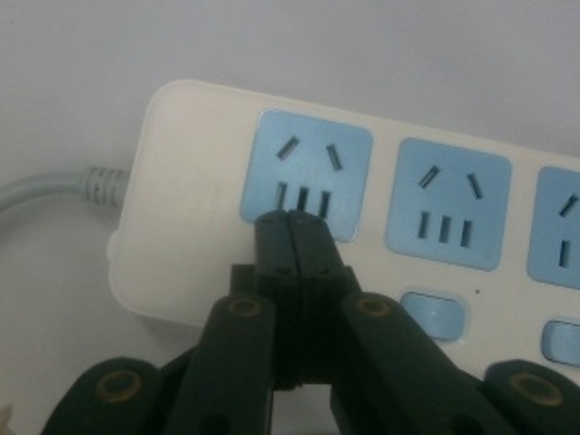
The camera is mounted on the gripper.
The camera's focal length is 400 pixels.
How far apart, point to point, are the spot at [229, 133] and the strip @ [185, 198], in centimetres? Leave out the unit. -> 2.3
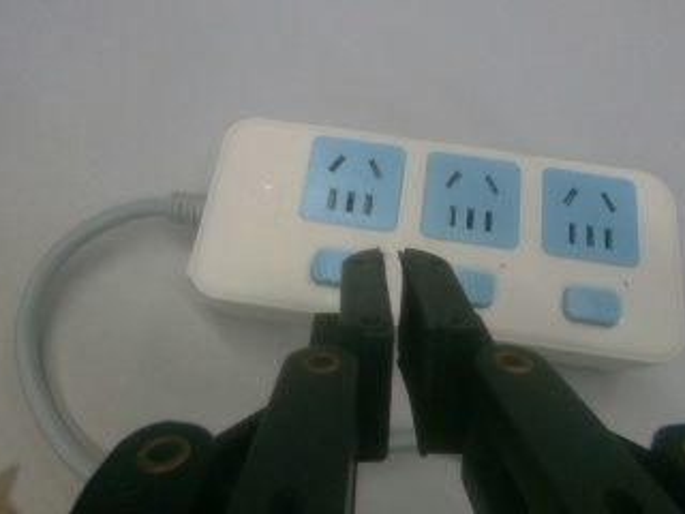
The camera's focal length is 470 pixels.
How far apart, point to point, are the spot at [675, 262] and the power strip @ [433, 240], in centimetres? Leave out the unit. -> 8.4
